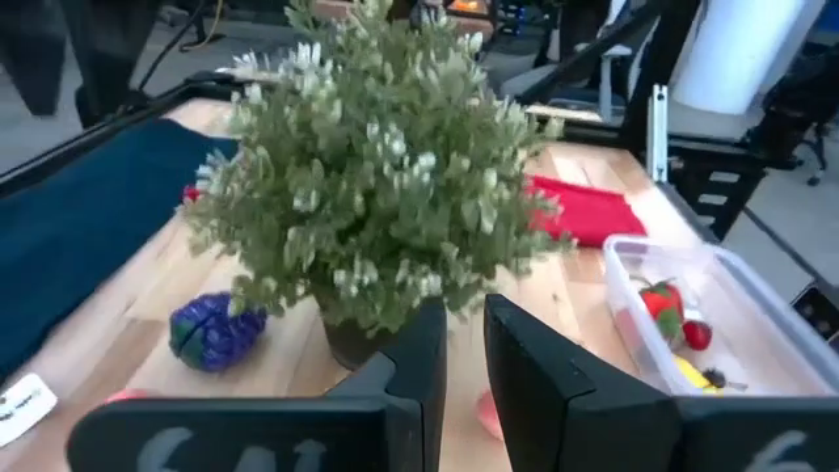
Taking the white tag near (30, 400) as reference, the red cherry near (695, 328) appears on the right side in the photo.
With the red cloth near (595, 216) and the red strawberry near (660, 295) compared, the object at the greater distance from the fingertips is the red cloth.
The way the red cherry must go, vertically in the frame, to land at the red cloth near (595, 216) is up.
The vertical direction in the image that takes the gripper toward the white tag is down.
In distance from the camera, the red cloth near (595, 216) compared with the white tag is farther.
